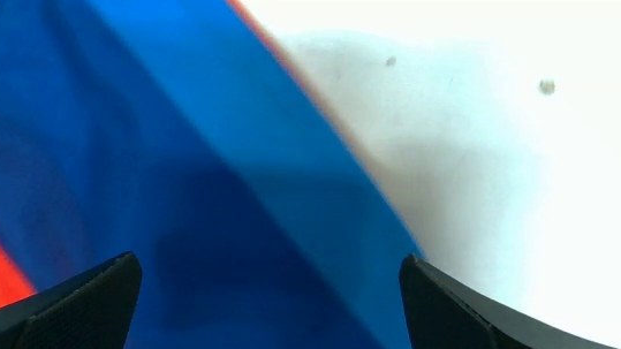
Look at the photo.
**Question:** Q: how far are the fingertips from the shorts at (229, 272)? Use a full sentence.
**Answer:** Measured at the fingertips, my distance to the shorts at (229, 272) is 46 mm.

